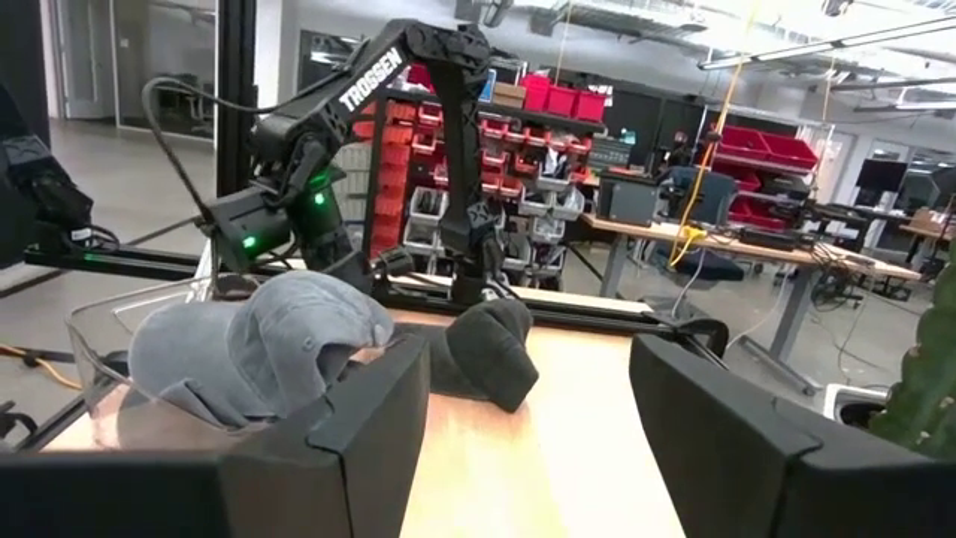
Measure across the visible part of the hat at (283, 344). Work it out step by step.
Physical size ≈ 18.7 cm
Edge pixels: (138, 386), (388, 315)
Size in pixels = √((388 − 138)² + (386 − 315)²) = 260 px
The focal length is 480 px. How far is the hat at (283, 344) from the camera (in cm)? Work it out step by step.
Distance from the camera = focal length × physical size / size in pixels = 480 × 18.7 / 260 = 34.5 cm
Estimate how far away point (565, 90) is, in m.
2.28
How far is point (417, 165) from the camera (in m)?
2.51
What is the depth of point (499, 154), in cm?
235.7
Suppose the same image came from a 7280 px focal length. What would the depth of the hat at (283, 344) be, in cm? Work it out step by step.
Distance from the camera = focal length × physical size / size in pixels = 7280 × 18.7 / 260 = 523.6 cm
